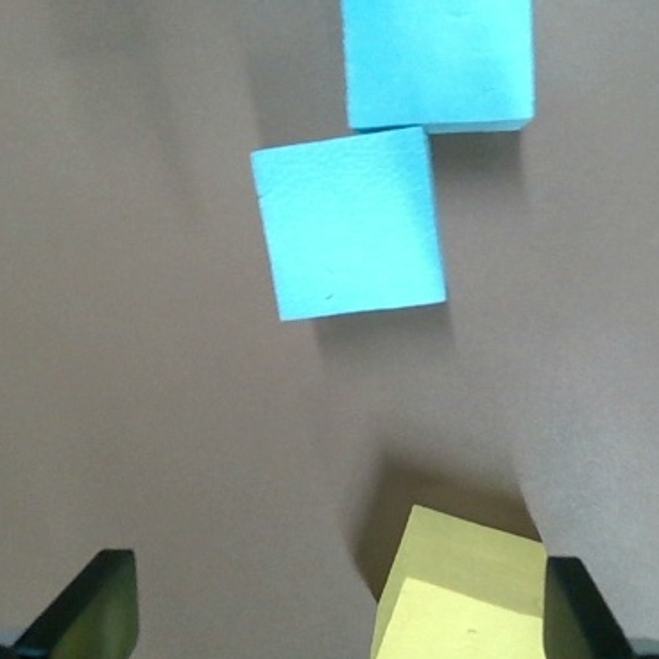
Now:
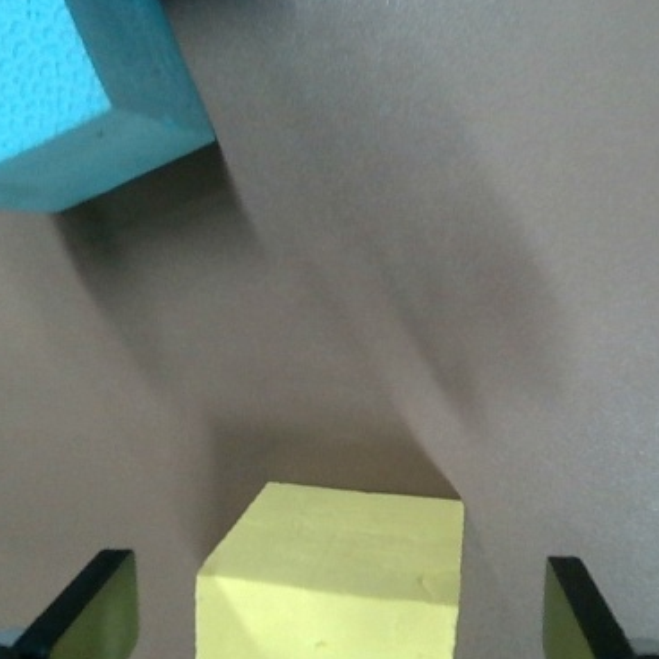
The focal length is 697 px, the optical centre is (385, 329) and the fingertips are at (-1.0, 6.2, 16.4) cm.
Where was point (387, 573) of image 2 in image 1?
[515, 594]
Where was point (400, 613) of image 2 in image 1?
[527, 624]
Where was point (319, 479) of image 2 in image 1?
[450, 509]
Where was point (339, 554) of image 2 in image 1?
[481, 574]
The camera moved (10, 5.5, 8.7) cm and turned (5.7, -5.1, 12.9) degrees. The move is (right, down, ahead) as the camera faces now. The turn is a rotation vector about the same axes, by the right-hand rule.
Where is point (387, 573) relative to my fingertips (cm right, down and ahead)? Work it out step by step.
Match in image 1: (515, 594)
Lens distortion: small
Without the rotation = (515, 594) rotated by (-5.7, 5.1, -12.9) degrees = (656, 638)
Shift in x = 656 - 387 = 269 px
Pixels from centre = 656 - 385 = 271 px
Depth = (focal length * move right - pixels from centre * move ahead) / shift = (697 * 10 - 271 * 8.7) / 269 = (6970 - 2357.7) / 269 = 4612.3 / 269 = 17.1 cm
Right of the camera = (x - centre x) * depth / focal length = (387 - 385) * 17.1 / 697 = 0.0 cm
Down from the camera = (y - centre y) * depth / focal length = (573 - 329) * 17.1 / 697 = 6.0 cm
From the fingertips = (right, down, depth) - fingertips = (0.0, 6.0, 17.1) - (-1.0, 6.2, 16.4) = (1.0, -0.2, 0.7) cm
Would closing now pinch that exact spot? maybe
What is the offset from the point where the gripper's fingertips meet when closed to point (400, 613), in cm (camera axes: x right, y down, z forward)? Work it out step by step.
Match in image 1: (527, 624)
Lens distortion: small
Without the rotation = (527, 624) rotated by (-5.7, 5.1, -12.9) degrees = (677, 668)
Shift in x = 677 - 400 = 277 px
Pixels from centre = 677 - 385 = 292 px
Depth = (focal length * move right - pixels from centre * move ahead) / shift = (697 * 10 - 292 * 8.7) / 277 = (6970 - 2540.4) / 277 = 4429.6 / 277 = 16.0 cm
Right of the camera = (x - centre x) * depth / focal length = (400 - 385) * 16.0 / 697 = 0.3 cm
Down from the camera = (y - centre y) * depth / focal length = (613 - 329) * 16.0 / 697 = 6.5 cm
From the fingertips = (right, down, depth) - fingertips = (0.3, 6.5, 16.0) - (-1.0, 6.2, 16.4) = (1.3, 0.3, -0.4) cm
Would closing now pinch that exact spot? yes
